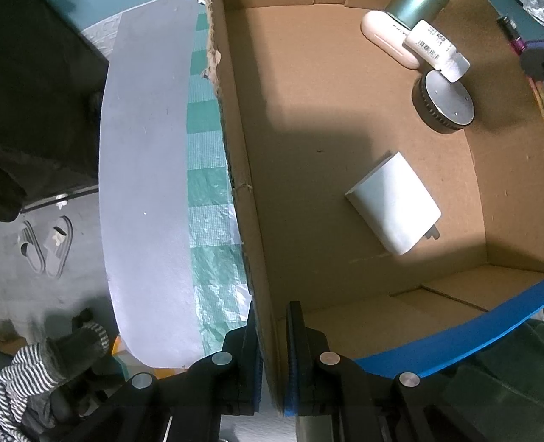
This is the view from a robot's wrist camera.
Question: Tell me the distance from the viewpoint to the white block located at <395, 203>. In cm, please. Number only.
Answer: 16.6

Question: distance camera the round silver disc located at <446, 101>
In cm, please. Number only.
Answer: 17.1

Question: From the camera, how far is the surface at <203, 186>? In cm, please. Number only.
Answer: 19.3

Question: Find the depth of the surface at <102, 47>. In cm, please. Number only.
Answer: 62.6

Question: the surface at <411, 115> or the surface at <344, 348> nearer to camera
Answer: surface at <344, 348>

Question: Please tell me the depth of the surface at <125, 428> as seen from the camera. In cm, please. Number only.
Answer: 4.2

Question: Distance to the surface at <234, 427> exceeds distance to the surface at <354, 42> by how much? In cm, please. Number only.
Answer: 23.6

